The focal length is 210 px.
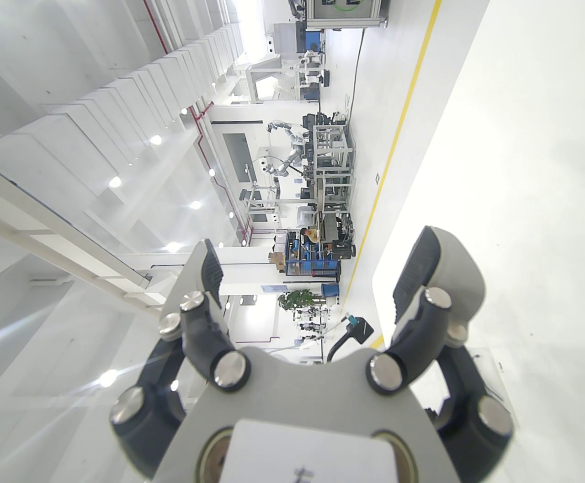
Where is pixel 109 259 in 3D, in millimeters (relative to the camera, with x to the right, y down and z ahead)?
(-4055, 677, 4123)

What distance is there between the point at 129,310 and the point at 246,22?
8140 mm

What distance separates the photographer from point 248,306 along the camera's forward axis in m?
7.457

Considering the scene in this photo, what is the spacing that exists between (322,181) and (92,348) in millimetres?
5789

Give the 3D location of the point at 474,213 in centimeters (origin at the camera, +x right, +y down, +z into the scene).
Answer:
(25.9, -1.9, 32.0)

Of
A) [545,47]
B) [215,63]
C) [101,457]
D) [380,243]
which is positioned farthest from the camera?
[215,63]

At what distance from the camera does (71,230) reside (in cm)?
343.1

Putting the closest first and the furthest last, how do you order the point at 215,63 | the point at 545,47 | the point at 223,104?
the point at 545,47
the point at 215,63
the point at 223,104

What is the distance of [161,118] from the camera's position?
402.9 centimetres

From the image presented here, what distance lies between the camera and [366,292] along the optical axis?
11.174ft

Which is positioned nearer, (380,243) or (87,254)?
(380,243)

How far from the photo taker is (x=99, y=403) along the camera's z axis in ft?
13.010

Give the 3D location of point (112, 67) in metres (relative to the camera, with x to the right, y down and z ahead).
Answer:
(-3.695, -2.968, 3.785)

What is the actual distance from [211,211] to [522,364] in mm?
7465

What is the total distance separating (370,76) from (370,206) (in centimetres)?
188.4

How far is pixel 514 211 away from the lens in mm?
257

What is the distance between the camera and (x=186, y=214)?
5837 millimetres

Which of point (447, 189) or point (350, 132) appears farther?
point (350, 132)

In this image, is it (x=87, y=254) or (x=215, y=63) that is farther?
(x=215, y=63)

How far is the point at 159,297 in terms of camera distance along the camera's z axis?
5273 mm

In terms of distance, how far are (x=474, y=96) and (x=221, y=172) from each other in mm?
7441

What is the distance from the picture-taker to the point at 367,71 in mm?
3108

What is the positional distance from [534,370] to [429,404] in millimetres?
307
